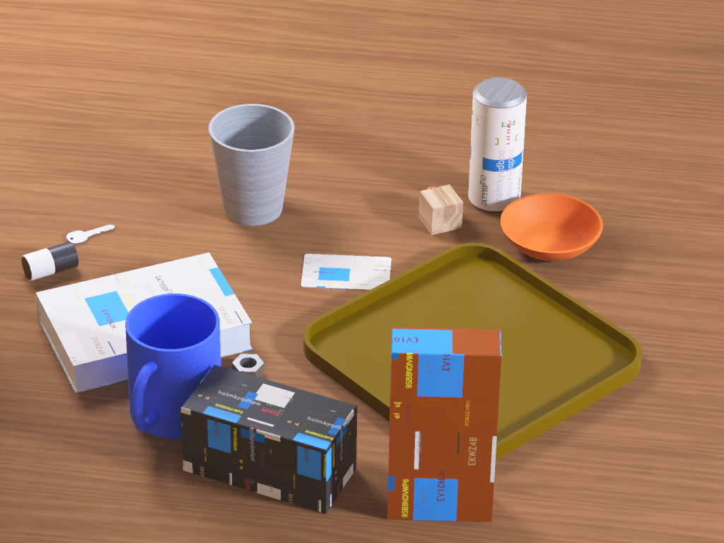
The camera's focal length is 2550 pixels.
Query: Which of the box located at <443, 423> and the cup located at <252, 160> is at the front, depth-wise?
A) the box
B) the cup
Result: A
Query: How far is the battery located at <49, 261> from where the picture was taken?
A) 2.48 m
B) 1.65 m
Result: A
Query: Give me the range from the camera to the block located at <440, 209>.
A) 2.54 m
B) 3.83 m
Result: A
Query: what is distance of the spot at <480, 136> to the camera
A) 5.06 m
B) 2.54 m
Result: B
